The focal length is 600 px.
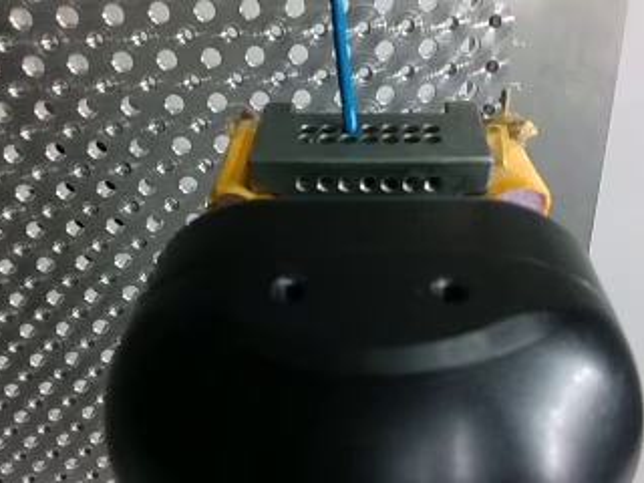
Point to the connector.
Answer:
(365, 151)

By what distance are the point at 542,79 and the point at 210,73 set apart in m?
0.16

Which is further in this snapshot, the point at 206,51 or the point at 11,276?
the point at 11,276

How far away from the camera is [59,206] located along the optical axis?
312 millimetres

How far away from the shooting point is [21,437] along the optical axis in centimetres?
37.8

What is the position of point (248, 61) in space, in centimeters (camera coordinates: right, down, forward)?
(-3.4, -8.4, 28.3)

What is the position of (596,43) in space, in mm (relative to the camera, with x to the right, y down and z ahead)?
(130, -94, 283)

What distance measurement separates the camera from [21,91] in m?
0.29

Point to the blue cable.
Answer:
(345, 61)

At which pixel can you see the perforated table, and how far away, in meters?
(45, 202), 0.311 meters

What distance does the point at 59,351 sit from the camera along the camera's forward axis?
13.80 inches

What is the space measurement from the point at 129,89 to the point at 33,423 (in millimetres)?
218

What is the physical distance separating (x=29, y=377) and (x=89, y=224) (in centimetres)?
11.1

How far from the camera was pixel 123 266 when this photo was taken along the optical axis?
328 mm

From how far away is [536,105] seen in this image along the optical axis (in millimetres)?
296

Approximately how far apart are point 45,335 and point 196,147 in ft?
0.47

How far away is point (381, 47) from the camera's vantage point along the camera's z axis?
11.12 inches

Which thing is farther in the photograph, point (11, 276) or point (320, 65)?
point (11, 276)

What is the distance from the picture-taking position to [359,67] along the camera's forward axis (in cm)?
28.5

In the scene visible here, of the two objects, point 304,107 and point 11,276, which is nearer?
point 304,107
